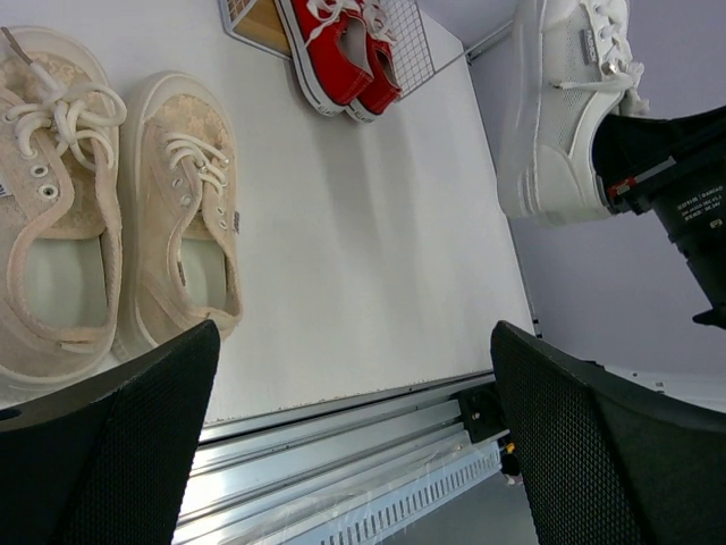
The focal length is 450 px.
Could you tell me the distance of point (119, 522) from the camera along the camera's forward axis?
8.7 centimetres

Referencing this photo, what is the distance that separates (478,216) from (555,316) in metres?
0.295

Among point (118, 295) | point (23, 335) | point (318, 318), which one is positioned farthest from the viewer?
point (318, 318)

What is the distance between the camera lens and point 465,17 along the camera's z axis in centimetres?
94.2

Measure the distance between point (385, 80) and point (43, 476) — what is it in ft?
1.773

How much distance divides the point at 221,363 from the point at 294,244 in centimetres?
14.9

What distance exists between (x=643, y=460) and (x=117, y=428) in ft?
0.308

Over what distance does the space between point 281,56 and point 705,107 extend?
0.720 m

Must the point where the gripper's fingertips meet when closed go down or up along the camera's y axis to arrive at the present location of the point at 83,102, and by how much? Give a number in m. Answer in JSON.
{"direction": "up", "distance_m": 0.123}

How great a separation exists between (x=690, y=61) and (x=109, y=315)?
0.969m

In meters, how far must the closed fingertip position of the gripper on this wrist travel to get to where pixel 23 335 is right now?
0.188

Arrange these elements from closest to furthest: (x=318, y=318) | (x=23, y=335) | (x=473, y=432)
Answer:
1. (x=23, y=335)
2. (x=318, y=318)
3. (x=473, y=432)

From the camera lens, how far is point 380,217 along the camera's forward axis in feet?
1.938

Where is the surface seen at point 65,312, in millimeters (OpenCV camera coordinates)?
(-204, 26, 301)

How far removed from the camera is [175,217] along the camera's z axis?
0.298m

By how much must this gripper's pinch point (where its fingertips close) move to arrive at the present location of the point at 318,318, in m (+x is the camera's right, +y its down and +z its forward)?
(-0.045, 0.027, 0.318)

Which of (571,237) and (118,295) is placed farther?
(571,237)

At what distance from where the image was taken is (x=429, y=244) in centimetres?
65.8

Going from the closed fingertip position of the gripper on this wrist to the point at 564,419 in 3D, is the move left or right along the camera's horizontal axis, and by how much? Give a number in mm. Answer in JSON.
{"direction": "right", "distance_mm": 47}

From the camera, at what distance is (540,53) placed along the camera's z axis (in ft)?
1.198

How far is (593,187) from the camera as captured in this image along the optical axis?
14.11 inches

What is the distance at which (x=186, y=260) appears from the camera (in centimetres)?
33.5

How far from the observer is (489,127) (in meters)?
1.002

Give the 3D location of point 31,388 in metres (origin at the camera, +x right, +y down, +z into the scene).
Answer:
(-0.191, 0.065, 0.252)

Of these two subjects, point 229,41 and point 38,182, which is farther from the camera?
point 229,41

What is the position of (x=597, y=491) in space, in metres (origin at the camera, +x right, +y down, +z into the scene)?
(0.044, 0.041, 0.084)

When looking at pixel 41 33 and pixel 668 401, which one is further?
pixel 41 33
